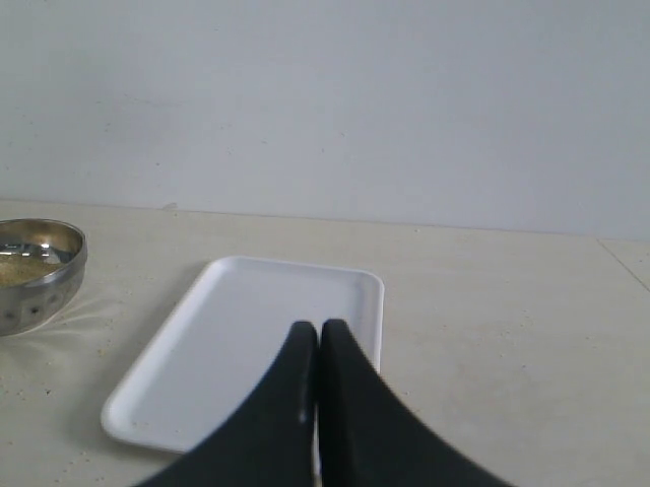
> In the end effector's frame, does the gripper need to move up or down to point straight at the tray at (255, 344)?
down
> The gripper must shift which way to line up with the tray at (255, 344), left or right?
left
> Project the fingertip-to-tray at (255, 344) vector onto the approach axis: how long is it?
roughly 28.5 cm
